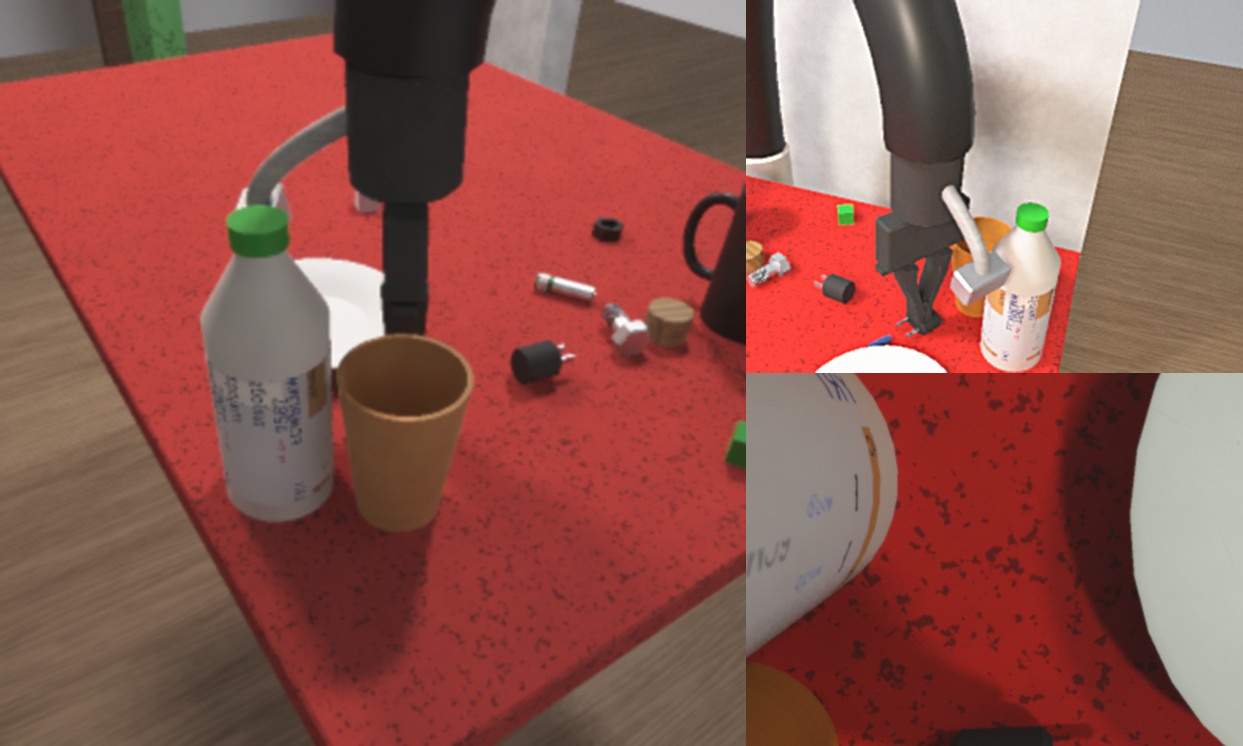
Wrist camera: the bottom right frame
the point at column 1214, row 700 depth value: 121 millimeters.
distance camera to the point at column 947, row 702: 147 millimeters.
the point at column 992, row 467 depth from viewpoint: 132 millimeters.
the point at column 1194, row 666 or the point at column 980, row 616 nearer camera: The point at column 1194, row 666.
depth reading for the point at column 1202, row 719: 120 millimeters.
the point at column 1164, row 554 camera range: 115 millimeters.
